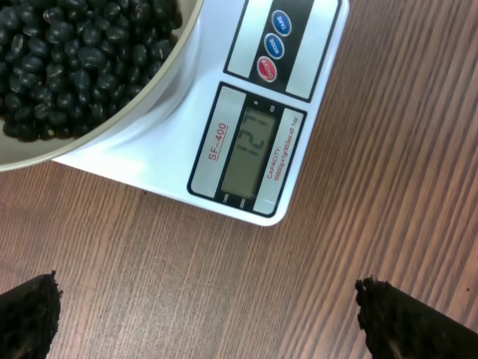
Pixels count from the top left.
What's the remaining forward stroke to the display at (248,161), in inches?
4.2 in
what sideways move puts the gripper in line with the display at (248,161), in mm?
19 mm right
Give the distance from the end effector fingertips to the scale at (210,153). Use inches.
4.2 in
